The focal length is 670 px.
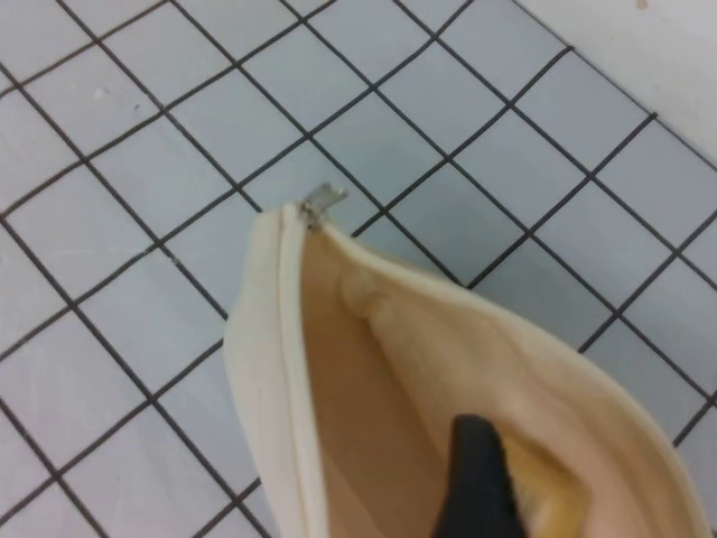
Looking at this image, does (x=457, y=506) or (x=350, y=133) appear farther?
(x=350, y=133)

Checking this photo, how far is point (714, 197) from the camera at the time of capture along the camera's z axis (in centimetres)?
36.1

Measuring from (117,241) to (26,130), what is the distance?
7.3cm

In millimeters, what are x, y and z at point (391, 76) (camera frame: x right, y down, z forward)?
(23, -108, 366)

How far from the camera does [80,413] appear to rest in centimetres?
28.0

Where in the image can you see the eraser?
(536, 493)

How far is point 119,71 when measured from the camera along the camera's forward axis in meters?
0.34

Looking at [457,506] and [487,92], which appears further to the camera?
[487,92]

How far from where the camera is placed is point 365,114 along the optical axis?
0.35 m

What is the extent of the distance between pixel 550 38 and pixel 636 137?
0.07 meters

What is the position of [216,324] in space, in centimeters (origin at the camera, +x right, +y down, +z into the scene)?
(-5.9, 2.1, 29.9)

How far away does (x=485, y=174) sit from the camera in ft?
1.15

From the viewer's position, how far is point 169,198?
12.38 inches

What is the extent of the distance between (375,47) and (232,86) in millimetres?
83

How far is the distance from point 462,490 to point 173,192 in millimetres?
256

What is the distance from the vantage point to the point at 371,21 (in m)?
0.37

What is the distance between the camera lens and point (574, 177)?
35.4 cm

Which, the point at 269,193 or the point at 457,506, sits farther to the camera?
the point at 269,193
